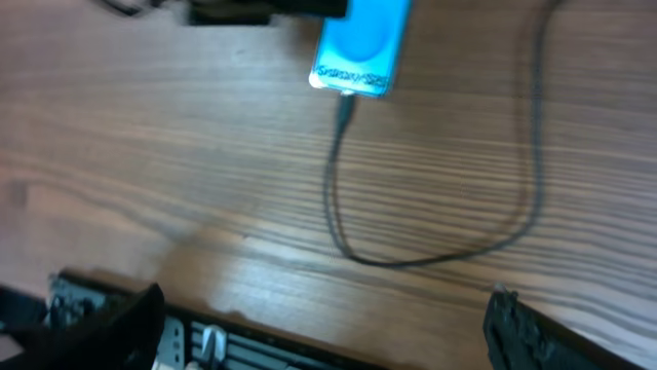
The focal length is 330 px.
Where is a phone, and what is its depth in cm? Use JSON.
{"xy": [359, 47], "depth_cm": 28.6}
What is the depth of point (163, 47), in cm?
36.3
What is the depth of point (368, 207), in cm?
31.2
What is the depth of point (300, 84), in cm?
31.6
